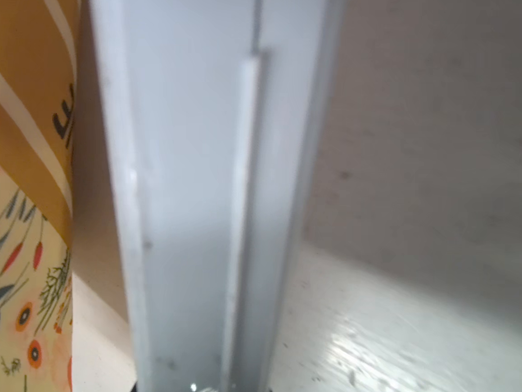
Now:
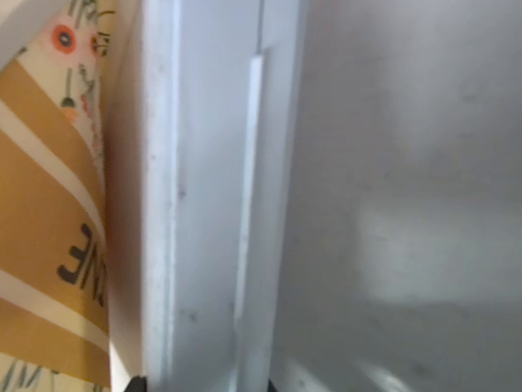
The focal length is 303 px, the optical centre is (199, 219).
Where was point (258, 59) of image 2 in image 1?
moved
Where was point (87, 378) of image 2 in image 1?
[64, 238]
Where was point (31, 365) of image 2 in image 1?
[29, 201]
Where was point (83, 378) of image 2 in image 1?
[61, 236]
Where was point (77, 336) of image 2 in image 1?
[61, 192]
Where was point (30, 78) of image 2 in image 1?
out of view
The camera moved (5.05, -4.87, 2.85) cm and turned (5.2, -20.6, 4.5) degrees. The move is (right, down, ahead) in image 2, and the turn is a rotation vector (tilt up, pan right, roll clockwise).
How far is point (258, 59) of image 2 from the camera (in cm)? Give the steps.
In image 1: it moved, so can't triangulate
Depth by eye ~ 5.5 cm
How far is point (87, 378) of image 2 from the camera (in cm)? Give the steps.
In image 1: (64, 238)
Lens distortion: small, but non-square pixels can throw off triangulation
Depth by eye ~ 16.5 cm
